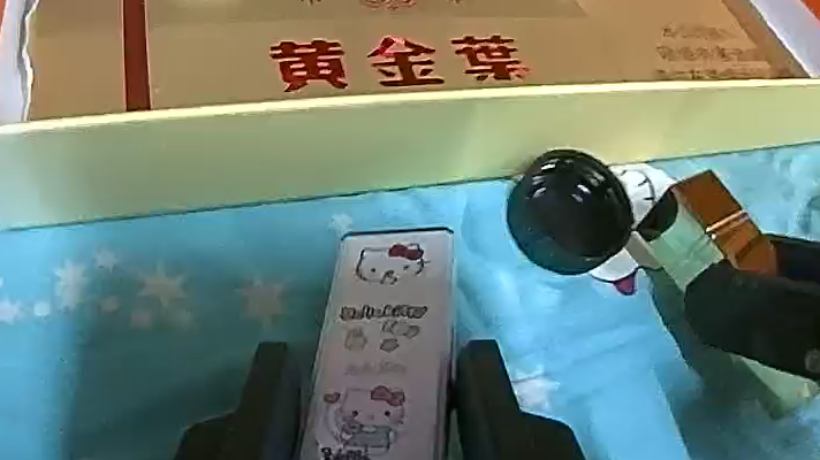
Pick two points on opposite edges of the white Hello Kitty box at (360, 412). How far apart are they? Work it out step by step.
Actual span ≈ 2.3 cm
Edges: (308, 410), (445, 417)
Apparent span = √((445 − 308)² + (417 − 410)²) = 137 px
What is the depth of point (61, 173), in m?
0.13
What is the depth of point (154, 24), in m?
0.19
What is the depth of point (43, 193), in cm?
13.6
